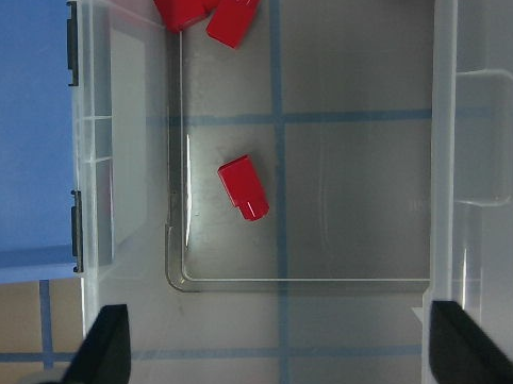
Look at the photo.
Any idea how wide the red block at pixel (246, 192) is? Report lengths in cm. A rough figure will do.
3
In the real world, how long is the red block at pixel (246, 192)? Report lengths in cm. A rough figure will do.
6
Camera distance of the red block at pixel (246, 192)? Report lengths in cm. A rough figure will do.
44
